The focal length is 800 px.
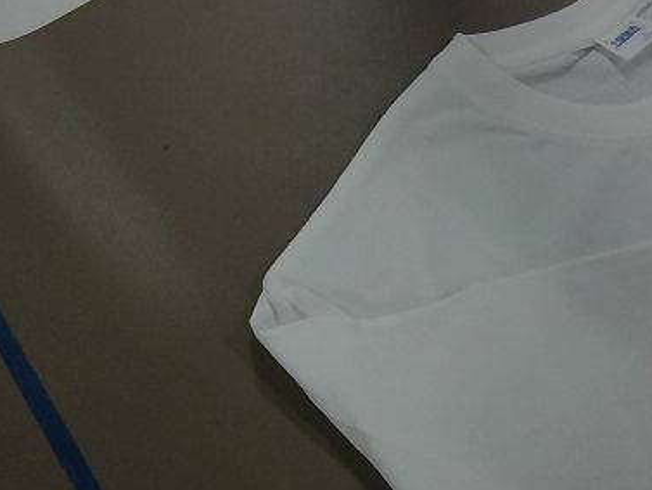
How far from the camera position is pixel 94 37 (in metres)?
0.465

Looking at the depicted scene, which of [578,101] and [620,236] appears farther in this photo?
[578,101]

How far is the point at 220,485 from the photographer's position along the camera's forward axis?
35.1 cm

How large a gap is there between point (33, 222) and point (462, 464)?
24.4 centimetres

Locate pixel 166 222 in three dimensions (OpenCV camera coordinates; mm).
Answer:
(-82, -12, 410)

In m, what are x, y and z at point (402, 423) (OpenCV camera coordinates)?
(0.034, 0.080, 0.360)

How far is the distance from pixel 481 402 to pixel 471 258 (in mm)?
72

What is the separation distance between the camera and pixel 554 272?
1.285 feet

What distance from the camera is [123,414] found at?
366mm

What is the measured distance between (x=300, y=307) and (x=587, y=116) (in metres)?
0.185

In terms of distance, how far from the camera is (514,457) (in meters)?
0.352

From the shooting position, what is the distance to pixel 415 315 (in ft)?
1.257

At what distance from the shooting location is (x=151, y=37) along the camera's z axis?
46.4 cm

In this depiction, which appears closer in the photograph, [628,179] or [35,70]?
[628,179]

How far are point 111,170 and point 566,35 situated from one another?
10.30 inches

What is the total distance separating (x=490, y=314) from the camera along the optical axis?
1.256 feet

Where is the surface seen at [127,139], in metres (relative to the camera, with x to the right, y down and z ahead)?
(-0.108, -0.057, 0.433)

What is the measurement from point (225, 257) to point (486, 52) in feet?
0.610

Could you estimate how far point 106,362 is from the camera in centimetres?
37.7

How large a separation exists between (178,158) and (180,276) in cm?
6.9

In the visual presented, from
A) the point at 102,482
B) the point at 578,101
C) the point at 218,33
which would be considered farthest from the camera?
the point at 218,33

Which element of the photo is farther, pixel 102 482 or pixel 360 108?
pixel 360 108

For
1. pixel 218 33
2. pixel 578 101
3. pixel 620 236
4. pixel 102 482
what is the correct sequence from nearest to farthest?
pixel 102 482 → pixel 620 236 → pixel 578 101 → pixel 218 33
